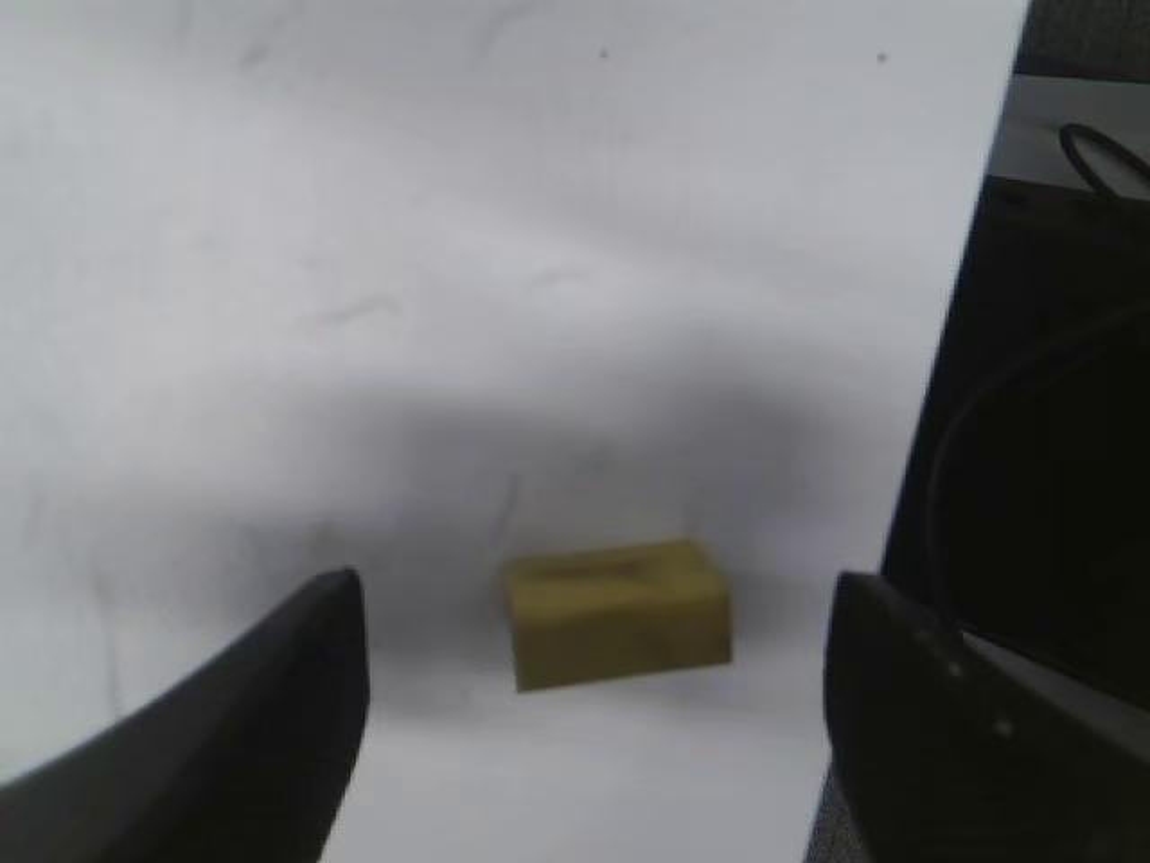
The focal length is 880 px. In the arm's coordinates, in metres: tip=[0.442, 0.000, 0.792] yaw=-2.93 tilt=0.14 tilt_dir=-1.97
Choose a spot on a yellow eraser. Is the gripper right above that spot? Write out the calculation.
Yellow eraser: pixel (617, 612)
Where the gripper would land: (585, 593)
Offset right in the picture ≈ 0.005 m
Offset up in the picture ≈ -0.002 m
Picture right, in the arm's axes = (cos(yaw), sin(yaw)) = (cos(-2.93), sin(-2.93)) = (-0.978, -0.210)
Picture up, in the arm's axes = (-sin(yaw), cos(yaw)) = (0.210, -0.978)
Move = offset right × picture right + offset up × picture up = 0.005 × (-0.978, -0.210) + (-0.002) × (0.210, -0.978) = (-0.005, 0.001) m
Goal = tip + move = (0.442, 0.000) + (-0.005, 0.001) = (0.437, 0.001) m
Distance to move = √((-0.005)² + 0.001²) = 0.005 m
Lined up (within 0.02 m)? 0.005 < 0.02, so yes
